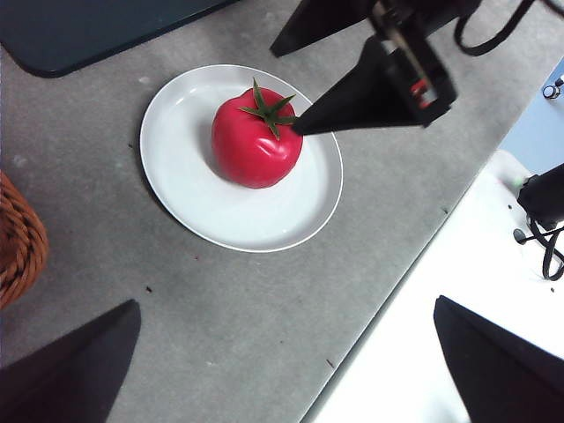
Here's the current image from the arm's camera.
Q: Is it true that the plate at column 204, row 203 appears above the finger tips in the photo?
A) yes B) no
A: A) yes
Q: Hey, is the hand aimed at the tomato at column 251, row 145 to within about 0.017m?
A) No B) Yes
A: A) No
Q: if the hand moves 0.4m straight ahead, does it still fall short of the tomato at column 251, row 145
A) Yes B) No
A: B) No
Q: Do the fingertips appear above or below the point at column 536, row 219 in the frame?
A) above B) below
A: B) below
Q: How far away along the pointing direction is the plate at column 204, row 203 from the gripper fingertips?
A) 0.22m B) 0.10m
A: A) 0.22m
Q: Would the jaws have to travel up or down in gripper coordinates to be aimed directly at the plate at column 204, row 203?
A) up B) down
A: B) down
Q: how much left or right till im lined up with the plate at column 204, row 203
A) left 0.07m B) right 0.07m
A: A) left 0.07m
